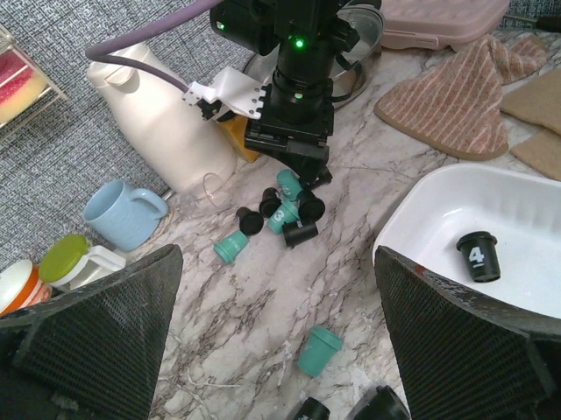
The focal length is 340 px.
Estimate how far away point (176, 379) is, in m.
0.406
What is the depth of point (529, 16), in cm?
54.6
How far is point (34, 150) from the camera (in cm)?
54.9
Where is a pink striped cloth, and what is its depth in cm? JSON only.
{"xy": [447, 107], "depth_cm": 46.6}
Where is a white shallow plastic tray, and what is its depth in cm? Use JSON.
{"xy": [462, 199], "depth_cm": 38.3}
